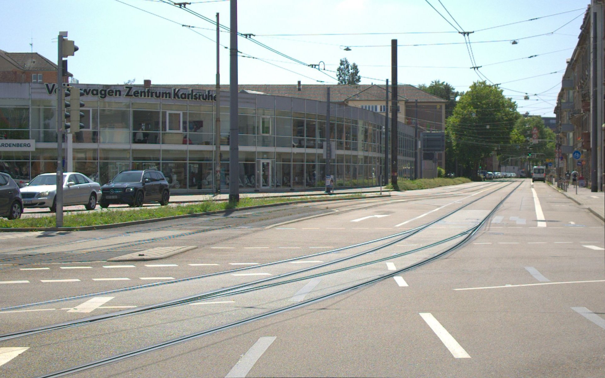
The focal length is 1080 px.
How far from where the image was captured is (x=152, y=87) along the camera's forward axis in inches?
2866

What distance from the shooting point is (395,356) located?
863 cm

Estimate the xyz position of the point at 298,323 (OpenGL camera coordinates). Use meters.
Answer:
(-0.02, -1.37, -10.78)

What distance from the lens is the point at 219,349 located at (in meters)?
9.05

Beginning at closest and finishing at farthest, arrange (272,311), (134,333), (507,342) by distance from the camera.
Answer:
(507,342) < (134,333) < (272,311)

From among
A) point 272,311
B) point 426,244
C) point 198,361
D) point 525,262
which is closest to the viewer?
point 198,361

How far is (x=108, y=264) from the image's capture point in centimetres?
1734

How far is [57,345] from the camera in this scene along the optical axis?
9.34m

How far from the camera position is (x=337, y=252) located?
20.7 metres

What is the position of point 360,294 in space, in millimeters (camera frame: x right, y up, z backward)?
(747, -1350, -13422)

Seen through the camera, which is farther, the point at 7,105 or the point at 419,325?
the point at 7,105

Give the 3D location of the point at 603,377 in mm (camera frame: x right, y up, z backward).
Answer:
(2169, -1368, -7733)

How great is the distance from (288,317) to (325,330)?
1.13 m

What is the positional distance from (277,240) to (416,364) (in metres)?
15.4

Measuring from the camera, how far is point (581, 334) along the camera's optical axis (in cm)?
976

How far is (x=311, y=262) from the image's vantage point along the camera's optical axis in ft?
59.8

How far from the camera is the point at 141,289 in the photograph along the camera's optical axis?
1395 cm

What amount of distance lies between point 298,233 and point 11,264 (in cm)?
981

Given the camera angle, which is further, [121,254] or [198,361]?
[121,254]

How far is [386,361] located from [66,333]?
3330 millimetres

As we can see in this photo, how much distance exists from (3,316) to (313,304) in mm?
3514

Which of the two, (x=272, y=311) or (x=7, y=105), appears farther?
(x=7, y=105)

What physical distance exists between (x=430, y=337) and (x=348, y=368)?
5.21 feet
